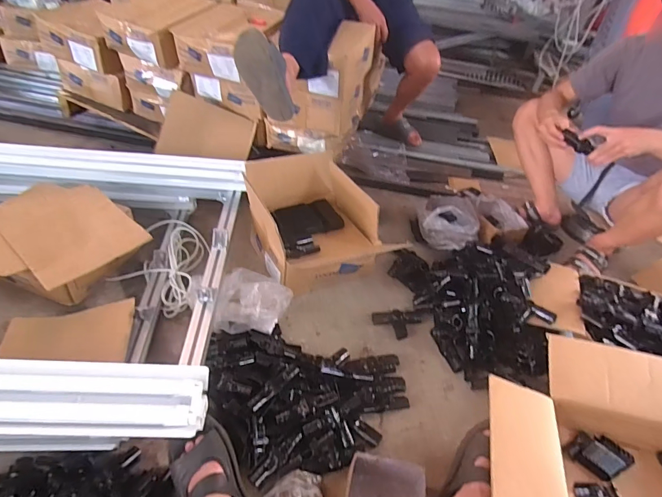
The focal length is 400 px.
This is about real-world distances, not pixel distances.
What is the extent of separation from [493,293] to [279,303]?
559mm

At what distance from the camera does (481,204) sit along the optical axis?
1.55 metres

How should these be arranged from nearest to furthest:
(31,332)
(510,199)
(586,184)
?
(31,332) → (586,184) → (510,199)

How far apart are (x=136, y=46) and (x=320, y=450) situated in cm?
148.3

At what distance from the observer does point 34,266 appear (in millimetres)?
980

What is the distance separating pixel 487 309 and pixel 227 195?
836mm

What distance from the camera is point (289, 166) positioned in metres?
1.29

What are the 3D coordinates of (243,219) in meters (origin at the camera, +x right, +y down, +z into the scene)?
(-0.283, -0.093, 1.305)

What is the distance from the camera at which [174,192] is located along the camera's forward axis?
4.262ft

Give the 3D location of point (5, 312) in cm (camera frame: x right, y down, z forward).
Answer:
(-84.3, 16.4, 104.4)

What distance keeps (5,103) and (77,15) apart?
71.2cm

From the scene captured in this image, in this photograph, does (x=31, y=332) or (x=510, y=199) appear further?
(x=510, y=199)

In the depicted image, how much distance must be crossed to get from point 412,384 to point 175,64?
1.34 m

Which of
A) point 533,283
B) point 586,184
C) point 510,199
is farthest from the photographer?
point 510,199

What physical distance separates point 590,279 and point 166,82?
5.192 feet

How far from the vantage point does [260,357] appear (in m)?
0.95

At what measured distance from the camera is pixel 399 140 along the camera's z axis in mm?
1861

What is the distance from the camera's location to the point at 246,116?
150.0 centimetres

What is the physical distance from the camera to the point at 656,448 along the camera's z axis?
83.8 cm

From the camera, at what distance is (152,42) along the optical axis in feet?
4.68

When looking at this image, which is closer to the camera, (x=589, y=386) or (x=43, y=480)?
(x=43, y=480)

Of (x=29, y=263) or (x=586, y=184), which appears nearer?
(x=29, y=263)

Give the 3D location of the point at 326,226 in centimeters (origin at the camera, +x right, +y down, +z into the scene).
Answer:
(-1.4, -7.0, 125.9)
